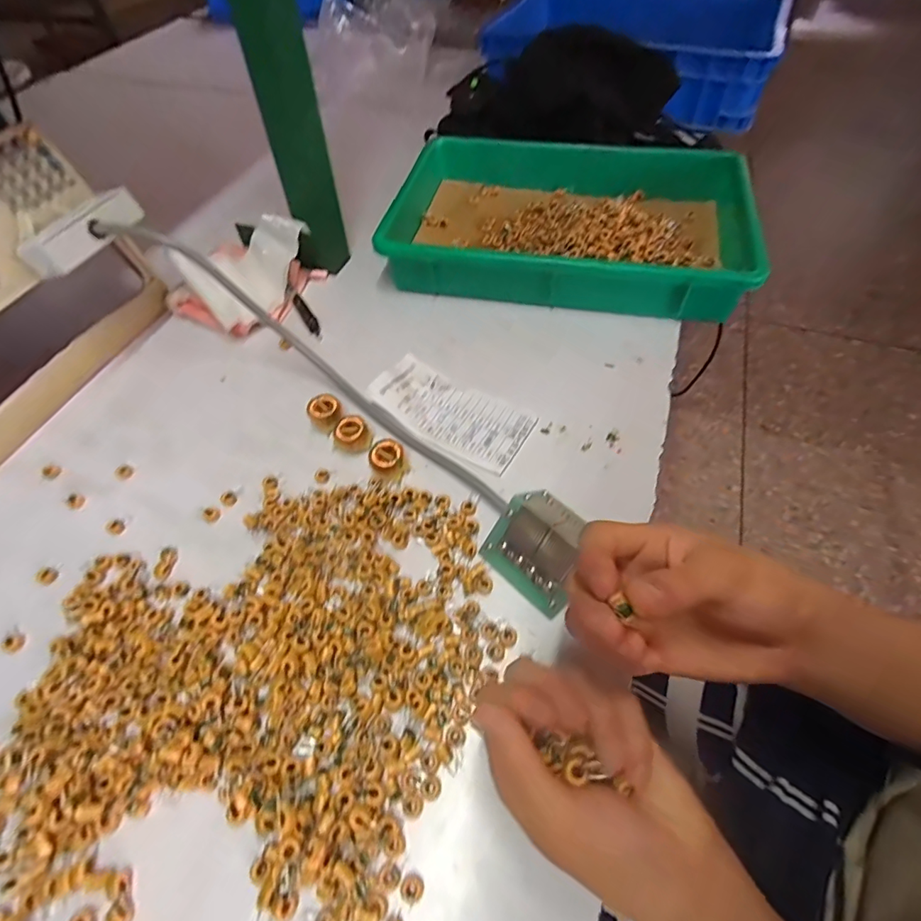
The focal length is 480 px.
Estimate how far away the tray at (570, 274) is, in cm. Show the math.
Edge pixels: (376, 229), (767, 249)
True size: about 43.0 cm
Size in pixels = sqrt((767 - 376)^2 + (249 - 229)^2) = 392 px
Depth = focal length * true size / size in pixels = 480 * 43.0 / 392 = 52.7 cm
